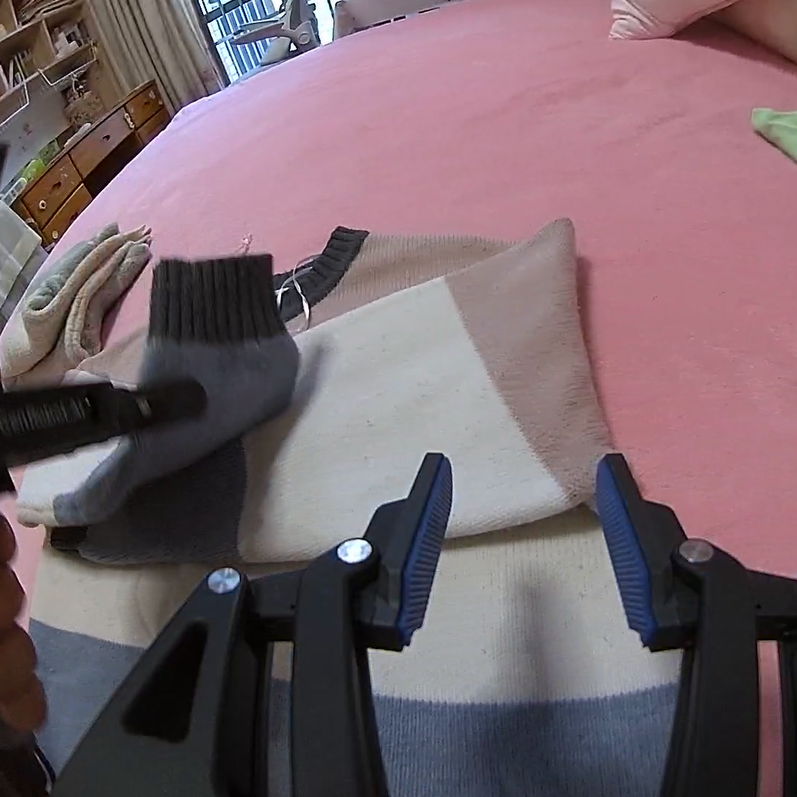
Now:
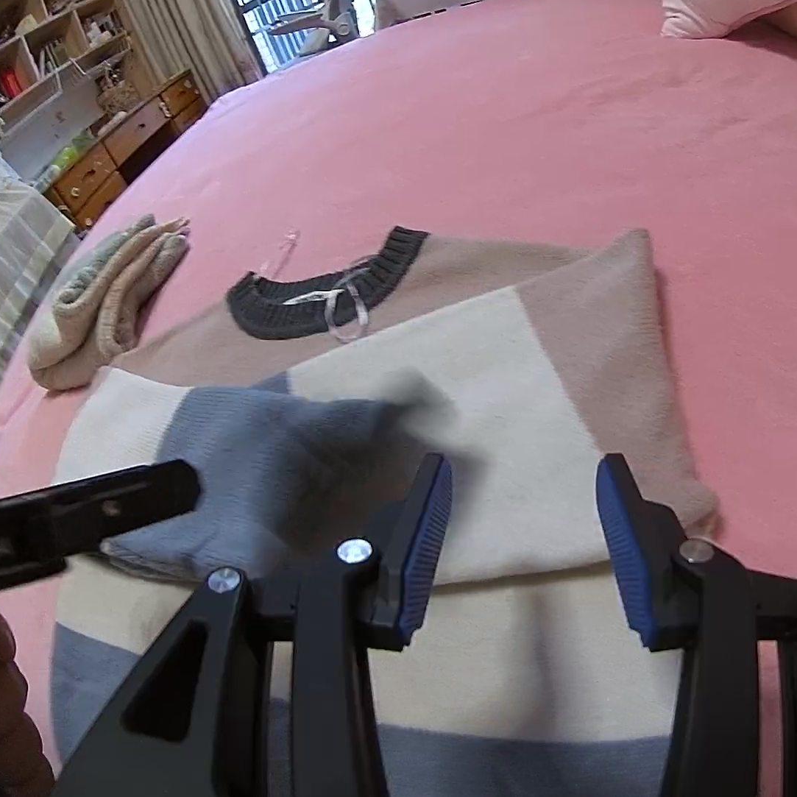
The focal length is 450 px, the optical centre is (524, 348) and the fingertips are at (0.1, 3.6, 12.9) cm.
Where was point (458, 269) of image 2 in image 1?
[395, 264]
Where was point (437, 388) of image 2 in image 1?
[371, 373]
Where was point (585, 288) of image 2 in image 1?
[509, 275]
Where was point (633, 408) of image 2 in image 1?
[548, 382]
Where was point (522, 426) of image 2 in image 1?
[447, 403]
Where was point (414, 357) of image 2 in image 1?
[351, 345]
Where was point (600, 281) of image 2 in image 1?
[524, 268]
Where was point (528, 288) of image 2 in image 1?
[456, 277]
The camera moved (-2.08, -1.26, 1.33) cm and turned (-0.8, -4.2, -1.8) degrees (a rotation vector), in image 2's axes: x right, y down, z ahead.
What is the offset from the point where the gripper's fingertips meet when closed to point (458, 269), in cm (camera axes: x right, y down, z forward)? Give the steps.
Same point in image 1: (395, 264)
Lens distortion: too large to triangulate
Depth ≈ 27.5 cm
Right of the camera = (x − centre x) × depth / focal length = (458 − 524) × 27.5 / 450 = -4.0 cm
Down from the camera = (y − centre y) × depth / focal length = (269 − 348) × 27.5 / 450 = -4.8 cm
From the fingertips = (right, down, depth) − fingertips = (-4.0, -4.8, 27.5) − (0.1, 3.6, 12.9) = (-4.1, -8.4, 14.6) cm
Between the fingers? no
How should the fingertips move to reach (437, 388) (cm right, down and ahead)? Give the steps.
Same point in image 1: (371, 373)
Lens distortion: too large to triangulate
Depth ≈ 22.1 cm
Right of the camera = (x − centre x) × depth / focal length = (437 − 524) × 22.1 / 450 = -4.3 cm
Down from the camera = (y − centre y) × depth / focal length = (388 − 348) × 22.1 / 450 = 2.0 cm
From the fingertips = (right, down, depth) − fingertips = (-4.3, 2.0, 22.1) − (0.1, 3.6, 12.9) = (-4.4, -1.6, 9.2) cm
Between the fingers? no
